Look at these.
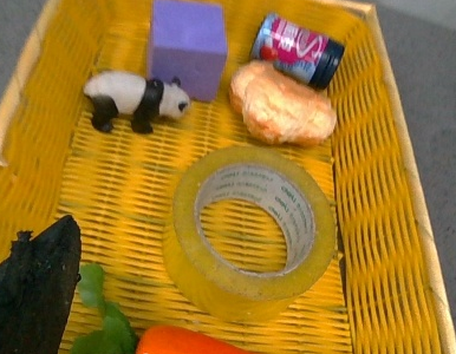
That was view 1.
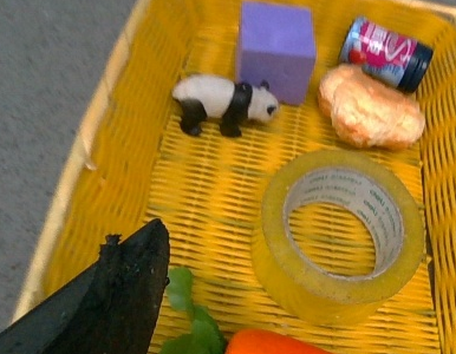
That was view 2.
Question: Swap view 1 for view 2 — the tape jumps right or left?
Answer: Right

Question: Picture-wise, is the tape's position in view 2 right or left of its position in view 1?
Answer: Right

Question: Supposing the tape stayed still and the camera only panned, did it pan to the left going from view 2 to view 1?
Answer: No

